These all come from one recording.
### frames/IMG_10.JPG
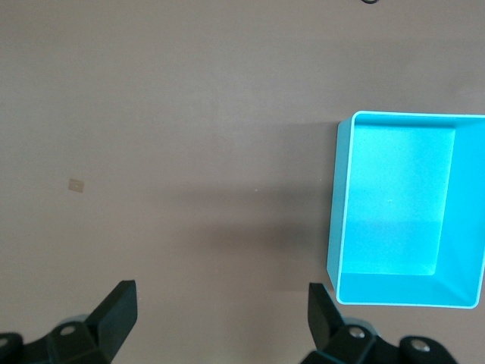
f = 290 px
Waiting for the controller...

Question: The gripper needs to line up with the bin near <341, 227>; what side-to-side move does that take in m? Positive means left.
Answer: -0.175

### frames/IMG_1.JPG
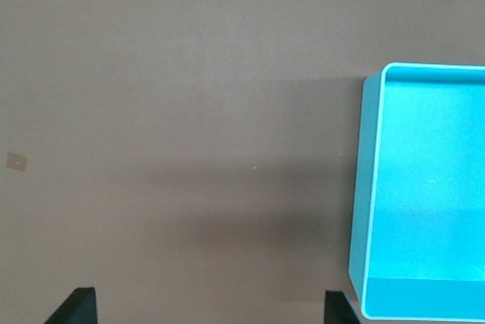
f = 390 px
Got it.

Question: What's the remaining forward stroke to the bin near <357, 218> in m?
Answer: 0.372

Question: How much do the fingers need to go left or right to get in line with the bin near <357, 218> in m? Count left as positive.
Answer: -0.180

